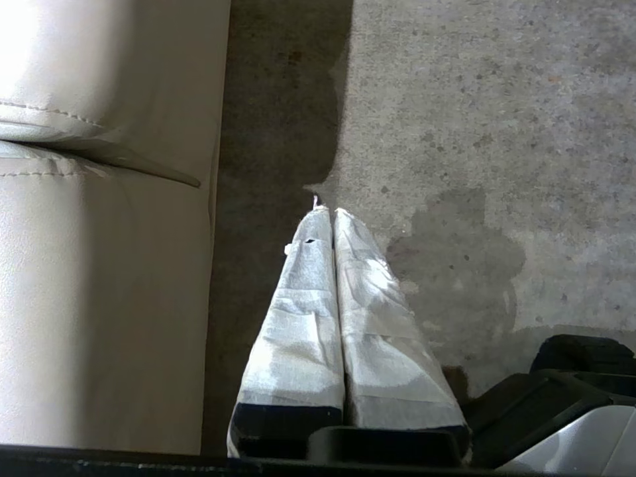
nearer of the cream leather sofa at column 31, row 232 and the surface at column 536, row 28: The cream leather sofa at column 31, row 232
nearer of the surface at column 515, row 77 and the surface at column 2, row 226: The surface at column 2, row 226
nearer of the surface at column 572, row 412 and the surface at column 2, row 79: The surface at column 2, row 79
